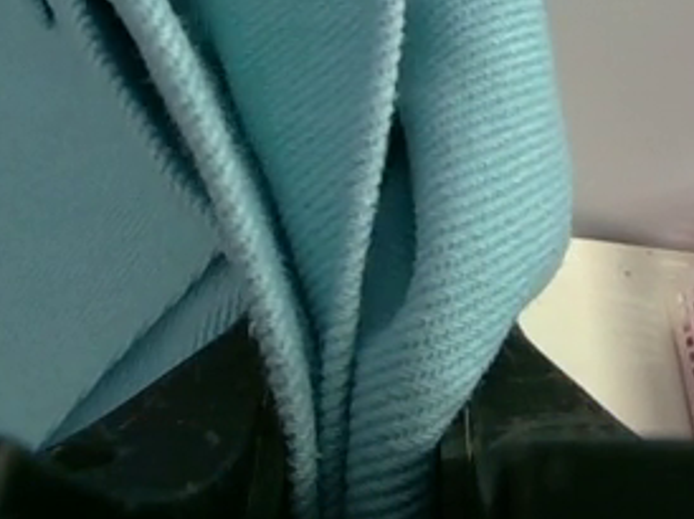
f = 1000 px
**Question:** Is the spot at (654, 130) farther from the camera than the spot at (436, 221)?
**Answer:** yep

**Question:** The trousers at (249, 56) or the spot at (459, 418): which one is nearer the camera?
**Answer:** the spot at (459, 418)

**Question:** please estimate depth for the spot at (409, 325)
**Answer:** 9.0 cm

**Question:** I'd like the distance from the camera to the spot at (338, 370).
**Answer:** 9.4 cm

**Question:** Compare the depth of the spot at (604, 140) and the spot at (520, 181); which is closer to the camera?
**Answer:** the spot at (520, 181)

**Question:** Straight-line distance, the trousers at (249, 56) to the spot at (436, 221)?
**Answer:** 3.3 cm

